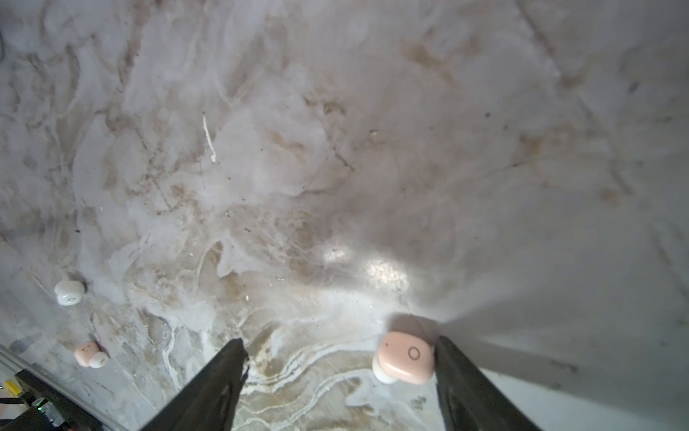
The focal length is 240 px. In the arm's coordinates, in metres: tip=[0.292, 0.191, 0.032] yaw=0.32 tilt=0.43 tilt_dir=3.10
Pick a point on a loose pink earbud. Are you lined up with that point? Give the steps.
Loose pink earbud: at (404, 358)
Where the gripper would land: (351, 321)
Error right in the picture ≈ 0.025 m
Error up in the picture ≈ -0.001 m
Picture right, in the arm's axes = (cos(yaw), sin(yaw)) = (cos(0.32), sin(0.32)) = (0.949, 0.315)
Picture up, in the arm's axes = (-sin(yaw), cos(yaw)) = (-0.315, 0.949)
Move = error right · picture right + error up · picture up = 0.025 · (0.949, 0.315) + (-0.001) · (-0.315, 0.949) = (0.024, 0.007) m
Goal = tip + move = (0.292, 0.191) + (0.024, 0.007) = (0.316, 0.198) m
Length of the move = √(0.024² + 0.007²) = 0.025 m
Lined up (within 0.02 m)? 0.025 ≥ 0.02, so no
